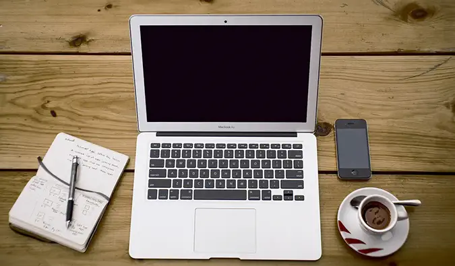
Query: what is distance of the notebook page at 53,210 to the camera
Use m. A rough figure will do. Reply in plain English.
Result: I'd say 1.3 metres.
Query: Tell me if the laptop at 226,138 would slide into a 0.2 metres opening without touching the sides.
Result: no
Query: Quick question, how long is the laptop keyboard at 225,172? Use m. A rough figure will do. Reply in plain English.
Result: About 0.3 metres, I think.
Query: For this image, determine the depth of the open notebook at 54,192. Use m. A rough figure will do. Reply in plain English.
Result: I'd say 1.3 metres.
Query: What is the distance between the camera and the pen at 71,191? Use m. A rough figure will do. Reply in plain English.
Result: I'd say 1.3 metres.
